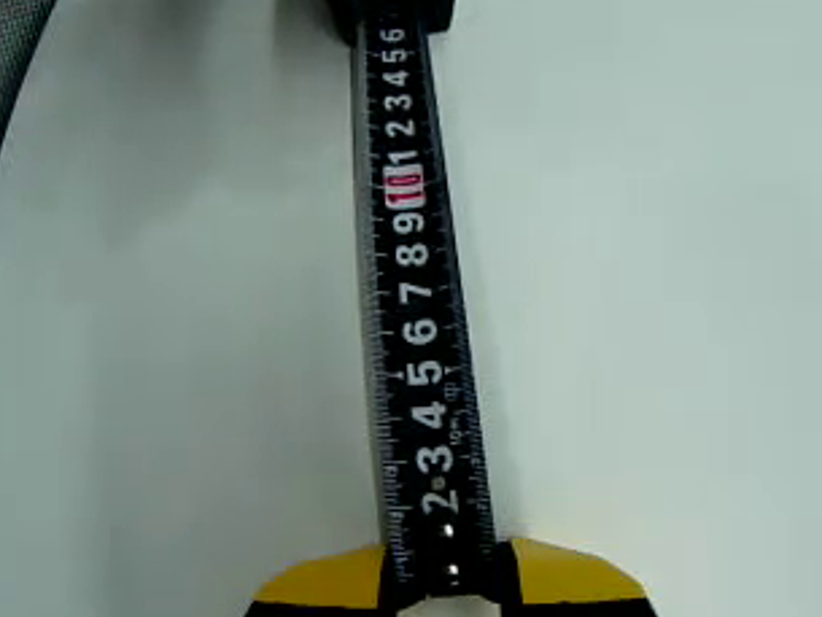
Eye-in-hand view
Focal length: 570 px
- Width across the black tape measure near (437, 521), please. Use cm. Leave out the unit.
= 2.2
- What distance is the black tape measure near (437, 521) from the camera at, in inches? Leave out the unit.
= 4.4
